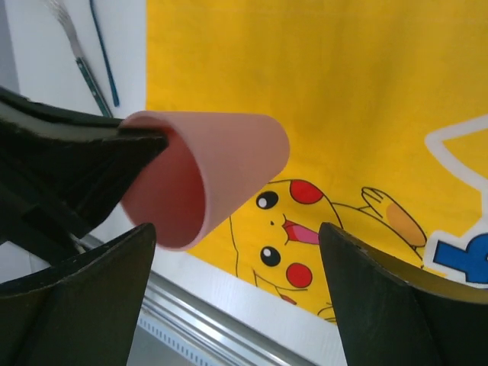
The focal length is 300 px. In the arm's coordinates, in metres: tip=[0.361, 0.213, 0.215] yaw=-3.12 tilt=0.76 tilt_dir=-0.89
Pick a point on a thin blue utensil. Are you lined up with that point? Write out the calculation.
Thin blue utensil: pixel (116, 94)
Spot straight below the gripper: (332, 158)
Gap right in the picture ≈ -0.334 m
Gap up in the picture ≈ 0.061 m
Picture right, in the arm's axes = (cos(yaw), sin(yaw)) = (cos(-3.12), sin(-3.12)) = (-1.000, -0.022)
Picture up, in the arm's axes = (-sin(yaw), cos(yaw)) = (0.022, -1.000)
Move = gap right × picture right + gap up × picture up = -0.334 × (-1.000, -0.022) + 0.061 × (0.022, -1.000) = (0.335, -0.054) m
New position = tip + move = (0.361, 0.213) + (0.335, -0.054) = (0.696, 0.159) m
Length of the move = √(0.335² + (-0.054)²) = 0.339 m
Lined up (within 0.02 m)? 0.339 ≥ 0.02, so no
